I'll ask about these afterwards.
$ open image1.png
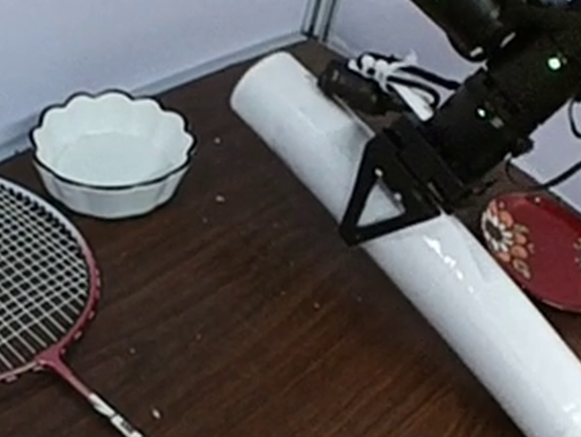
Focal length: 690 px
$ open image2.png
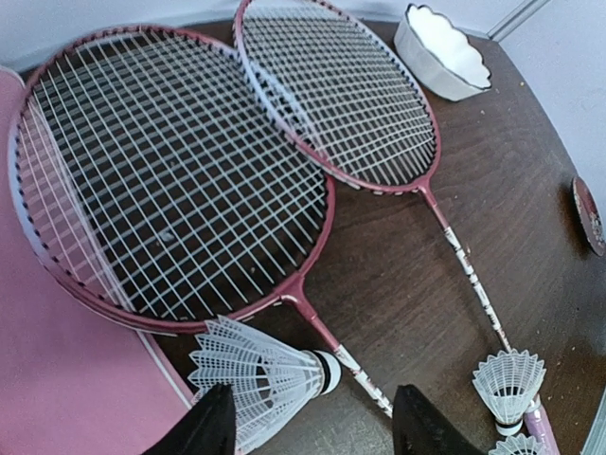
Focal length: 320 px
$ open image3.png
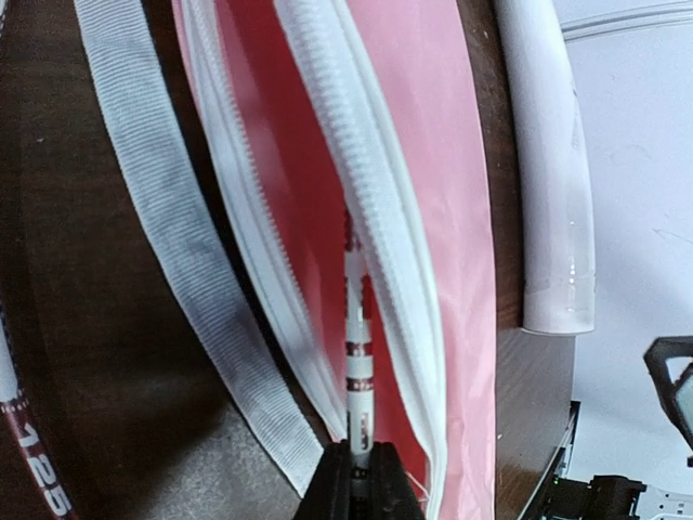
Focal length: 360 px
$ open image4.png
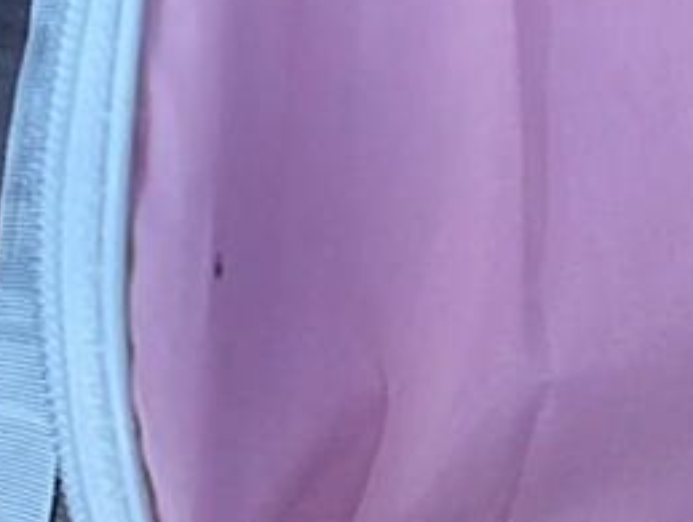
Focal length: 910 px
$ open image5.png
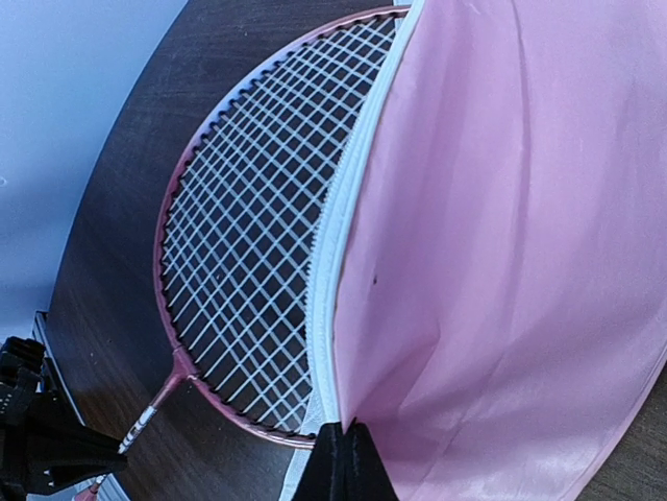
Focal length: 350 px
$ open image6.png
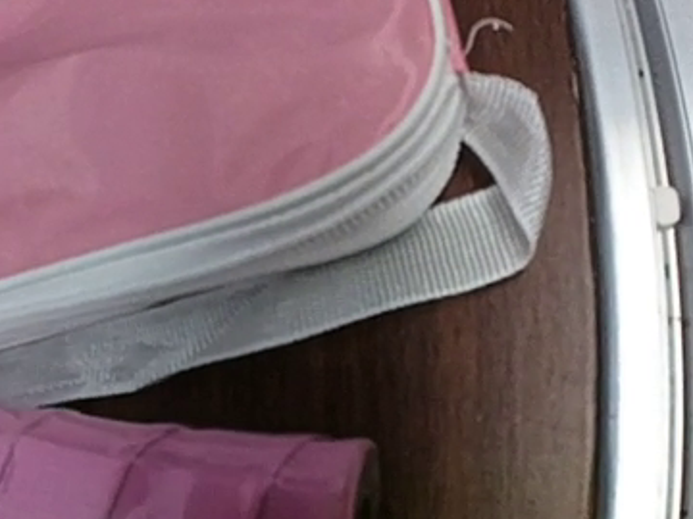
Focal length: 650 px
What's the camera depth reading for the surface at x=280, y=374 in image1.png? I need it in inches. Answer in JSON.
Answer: {"estimate_in": 18.6}
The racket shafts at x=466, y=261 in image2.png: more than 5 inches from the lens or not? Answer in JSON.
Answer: {"estimate": true}
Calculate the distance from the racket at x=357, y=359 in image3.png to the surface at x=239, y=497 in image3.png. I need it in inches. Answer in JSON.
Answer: {"estimate_in": 2.9}
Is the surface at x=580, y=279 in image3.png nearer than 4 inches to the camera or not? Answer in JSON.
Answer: {"estimate": false}
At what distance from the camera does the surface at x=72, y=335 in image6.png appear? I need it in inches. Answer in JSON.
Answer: {"estimate_in": 5.0}
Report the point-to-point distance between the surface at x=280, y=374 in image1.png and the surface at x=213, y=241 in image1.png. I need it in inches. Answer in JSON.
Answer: {"estimate_in": 5.4}
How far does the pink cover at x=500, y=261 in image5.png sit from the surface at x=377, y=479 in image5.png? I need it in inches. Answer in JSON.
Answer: {"estimate_in": 5.1}
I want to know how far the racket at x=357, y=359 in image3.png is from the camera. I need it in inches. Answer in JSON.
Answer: {"estimate_in": 3.1}
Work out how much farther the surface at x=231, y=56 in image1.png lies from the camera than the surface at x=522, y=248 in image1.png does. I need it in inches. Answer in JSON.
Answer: {"estimate_in": 7.3}
